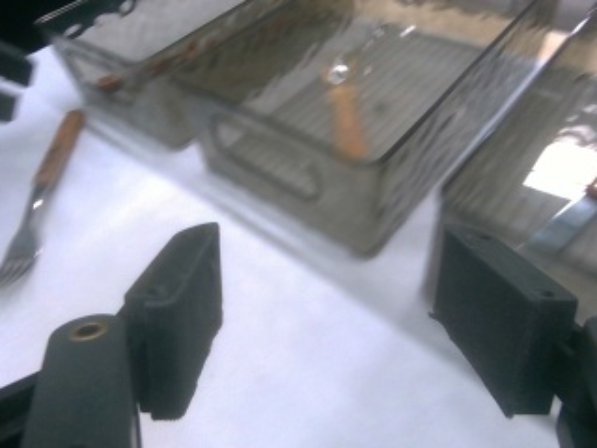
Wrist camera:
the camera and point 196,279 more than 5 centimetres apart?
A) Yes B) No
A) Yes

